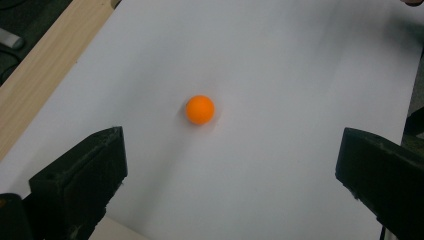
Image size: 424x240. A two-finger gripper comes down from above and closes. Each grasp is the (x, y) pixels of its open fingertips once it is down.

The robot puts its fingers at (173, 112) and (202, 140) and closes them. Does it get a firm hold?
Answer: No

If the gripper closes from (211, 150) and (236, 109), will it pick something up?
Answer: No

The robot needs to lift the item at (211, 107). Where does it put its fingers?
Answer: [[180, 117], [221, 110]]

